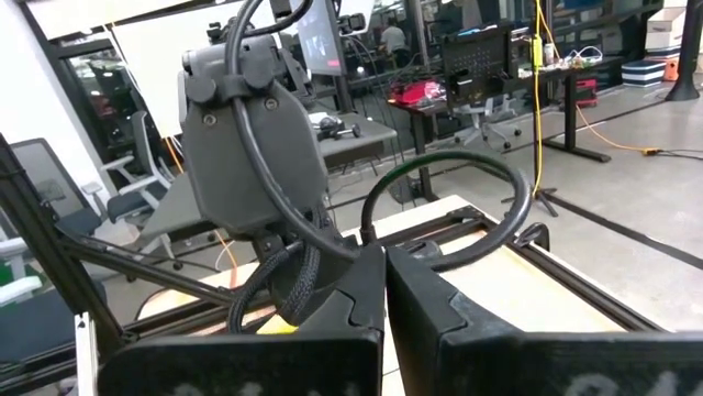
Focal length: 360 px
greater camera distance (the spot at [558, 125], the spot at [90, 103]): the spot at [558, 125]
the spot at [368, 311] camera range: 0.06 meters
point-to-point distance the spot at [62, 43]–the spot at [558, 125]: 4.68 meters
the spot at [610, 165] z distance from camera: 2.75 meters
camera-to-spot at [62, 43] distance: 2.98 meters
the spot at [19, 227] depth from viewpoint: 0.51 meters
